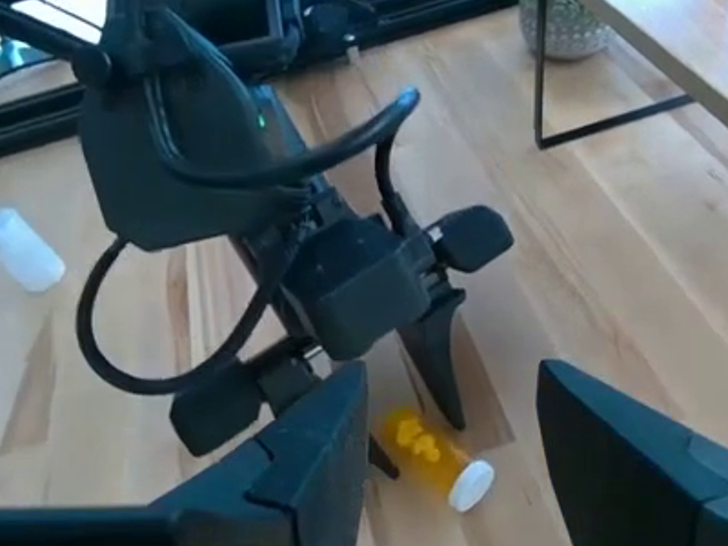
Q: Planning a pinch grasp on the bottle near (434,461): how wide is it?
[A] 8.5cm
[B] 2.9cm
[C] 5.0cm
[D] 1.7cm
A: B
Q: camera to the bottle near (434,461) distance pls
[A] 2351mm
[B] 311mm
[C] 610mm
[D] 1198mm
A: B
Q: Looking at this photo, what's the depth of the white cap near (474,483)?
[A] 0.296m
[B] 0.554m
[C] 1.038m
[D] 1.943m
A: A
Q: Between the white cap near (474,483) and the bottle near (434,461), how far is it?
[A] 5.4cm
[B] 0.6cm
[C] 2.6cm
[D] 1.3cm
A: C
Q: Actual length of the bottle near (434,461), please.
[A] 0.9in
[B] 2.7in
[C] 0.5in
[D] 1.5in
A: B
